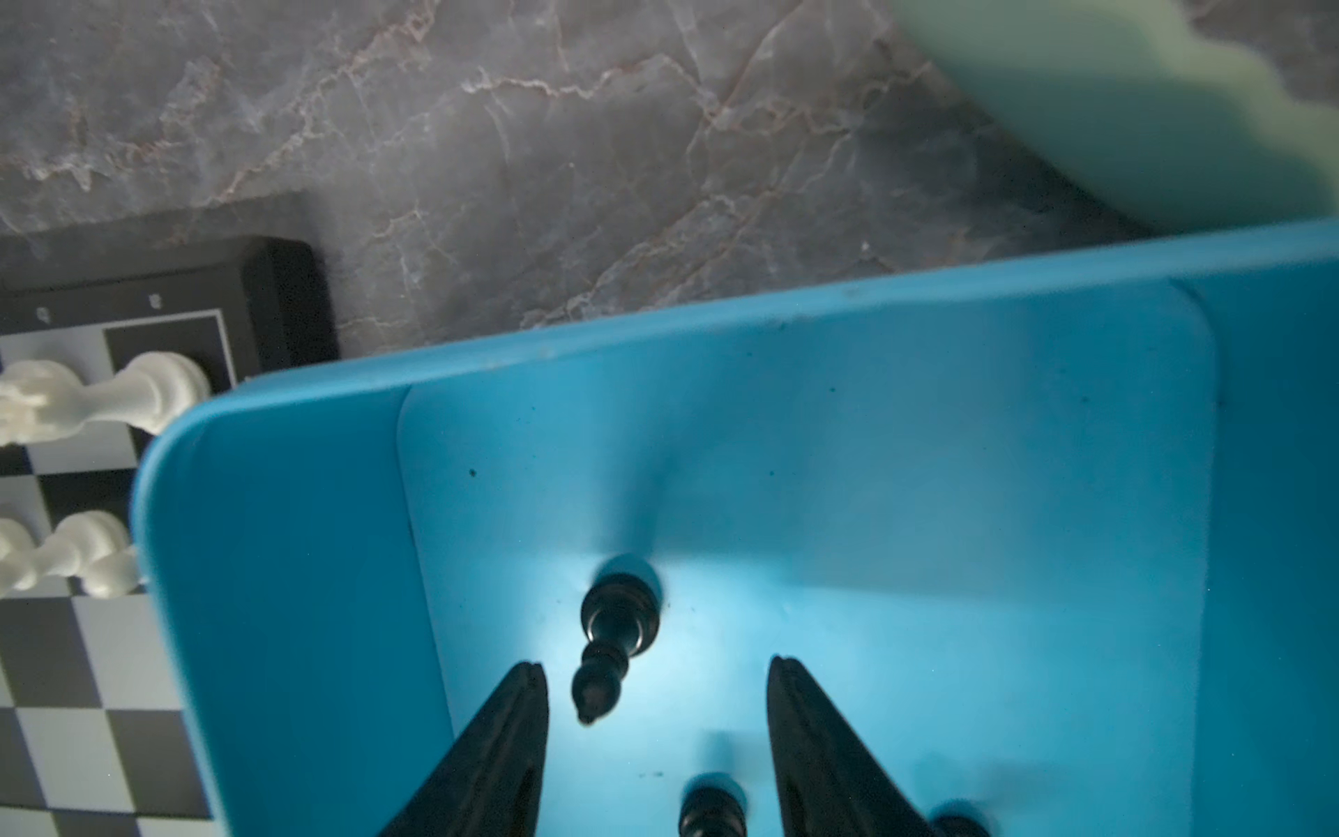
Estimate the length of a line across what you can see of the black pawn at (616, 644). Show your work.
True size ~ 3.0 cm
Endpoints: (608, 713), (625, 573)
Size in pixels = sqrt((625 - 608)**2 + (713 - 573)**2) = 141 px
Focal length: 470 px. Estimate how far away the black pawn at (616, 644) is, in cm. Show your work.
Distance from the camera = focal length * true size / size in pixels = 470 * 3.0 / 141 = 10.0 cm
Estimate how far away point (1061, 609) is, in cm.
10.5
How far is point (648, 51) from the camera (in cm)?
10.0
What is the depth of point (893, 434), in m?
0.103
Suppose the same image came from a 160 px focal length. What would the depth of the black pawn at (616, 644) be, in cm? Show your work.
Distance from the camera = focal length * true size / size in pixels = 160 * 3.0 / 141 = 3.4 cm
